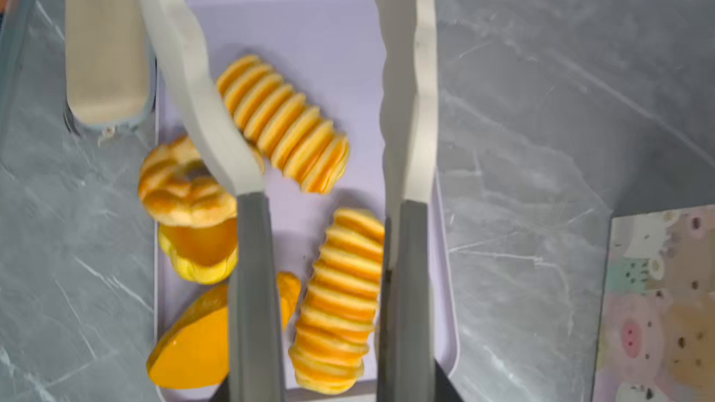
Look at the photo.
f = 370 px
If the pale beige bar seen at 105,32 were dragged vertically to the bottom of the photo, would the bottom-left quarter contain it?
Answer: yes
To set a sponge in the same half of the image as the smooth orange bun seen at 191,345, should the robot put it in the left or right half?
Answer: left
